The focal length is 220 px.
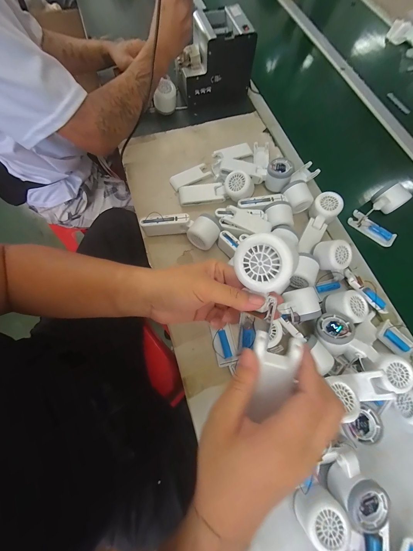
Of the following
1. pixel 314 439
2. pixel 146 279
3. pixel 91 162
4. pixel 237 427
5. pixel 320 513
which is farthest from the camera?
pixel 91 162

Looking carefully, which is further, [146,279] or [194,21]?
[194,21]

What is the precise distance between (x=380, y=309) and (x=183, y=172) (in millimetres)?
512

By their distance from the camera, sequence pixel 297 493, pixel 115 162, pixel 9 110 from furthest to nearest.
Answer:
pixel 115 162 → pixel 9 110 → pixel 297 493

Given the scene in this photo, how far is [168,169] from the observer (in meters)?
0.553

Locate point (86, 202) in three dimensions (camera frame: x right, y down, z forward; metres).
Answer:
(-0.380, -0.231, 0.694)

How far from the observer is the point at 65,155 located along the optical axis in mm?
592

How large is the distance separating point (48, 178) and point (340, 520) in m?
0.901

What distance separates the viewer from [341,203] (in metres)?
0.466

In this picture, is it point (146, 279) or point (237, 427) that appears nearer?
point (237, 427)

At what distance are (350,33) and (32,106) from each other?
1404mm

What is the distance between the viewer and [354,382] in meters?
0.340

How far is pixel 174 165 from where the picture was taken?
0.555m

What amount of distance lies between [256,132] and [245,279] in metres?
0.561

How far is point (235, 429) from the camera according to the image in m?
0.178

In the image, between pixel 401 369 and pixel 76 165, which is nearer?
pixel 401 369

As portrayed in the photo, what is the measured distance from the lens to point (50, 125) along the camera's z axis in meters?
0.416

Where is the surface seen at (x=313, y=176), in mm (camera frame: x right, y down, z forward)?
(264, -245, 543)

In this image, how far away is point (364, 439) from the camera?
0.324 metres

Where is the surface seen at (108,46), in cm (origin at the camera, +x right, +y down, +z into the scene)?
(-25.5, -59.6, 57.3)

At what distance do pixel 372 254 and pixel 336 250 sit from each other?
1.297 ft

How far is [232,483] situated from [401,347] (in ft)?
1.328

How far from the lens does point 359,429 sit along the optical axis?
1.082ft
